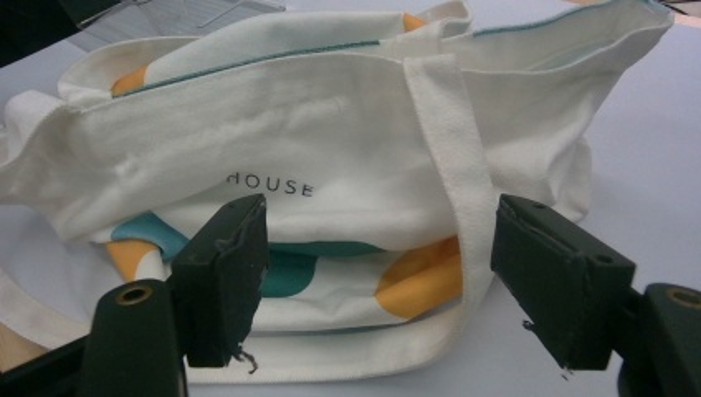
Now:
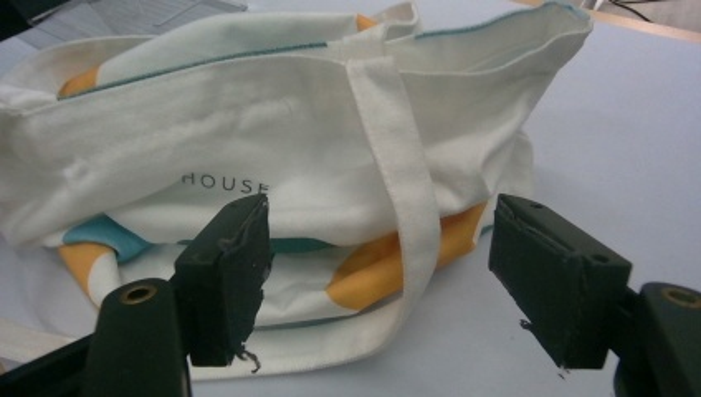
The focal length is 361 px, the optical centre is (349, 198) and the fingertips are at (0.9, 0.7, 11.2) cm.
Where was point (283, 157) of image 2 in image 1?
[330, 158]
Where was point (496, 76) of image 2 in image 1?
[562, 74]
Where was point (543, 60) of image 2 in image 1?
[612, 58]
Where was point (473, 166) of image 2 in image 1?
[537, 170]
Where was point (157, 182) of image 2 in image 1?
[204, 181]
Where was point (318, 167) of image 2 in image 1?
[365, 169]
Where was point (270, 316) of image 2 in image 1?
[317, 322]
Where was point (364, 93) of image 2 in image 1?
[422, 92]
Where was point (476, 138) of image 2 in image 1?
[539, 140]
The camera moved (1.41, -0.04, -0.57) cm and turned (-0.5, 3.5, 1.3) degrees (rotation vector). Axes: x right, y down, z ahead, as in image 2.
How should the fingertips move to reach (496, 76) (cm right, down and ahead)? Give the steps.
Same point in image 1: (562, 74)
Lens distortion: small
Without the rotation = (562, 74) rotated by (0.5, -3.5, -1.3) degrees = (531, 70)
Shift in x = 531 - 496 = 35 px
Pixels from centre = 531 - 349 = 182 px
Depth = (focal length * move right - pixels from centre * move ahead) / shift = (361 * 1.41 - 182 * (-0.57)) / 35 = (509.01 - (-103.74)) / 35 = 612.75 / 35 = 17.5 cm
Right of the camera = (x - centre x) * depth / focal length = (496 - 349) * 17.5 / 361 = 7.1 cm
Down from the camera = (y - centre y) * depth / focal length = (76 - 198) * 17.5 / 361 = -5.9 cm
From the fingertips = (right, down, depth) - fingertips = (7.1, -5.9, 17.5) - (0.9, 0.7, 11.2) = (6.2, -6.6, 6.3) cm
Is that point where the fingertips would close? no
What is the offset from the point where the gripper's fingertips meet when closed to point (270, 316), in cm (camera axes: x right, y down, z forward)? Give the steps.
Same point in image 1: (317, 322)
Lens distortion: small
Without the rotation = (317, 322) rotated by (0.5, -3.5, -1.3) degrees = (298, 320)
Shift in x = 298 - 270 = 28 px
Pixels from centre = 298 - 349 = -51 px
Depth = (focal length * move right - pixels from centre * move ahead) / shift = (361 * 1.41 - (-51) * (-0.57)) / 28 = (509.01 - 29.07) / 28 = 479.94 / 28 = 17.1 cm
Right of the camera = (x - centre x) * depth / focal length = (270 - 349) * 17.1 / 361 = -3.7 cm
Down from the camera = (y - centre y) * depth / focal length = (316 - 198) * 17.1 / 361 = 5.6 cm
From the fingertips = (right, down, depth) - fingertips = (-3.7, 5.6, 17.1) - (0.9, 0.7, 11.2) = (-4.6, 4.9, 5.9) cm
Is that point where the fingertips would close? no
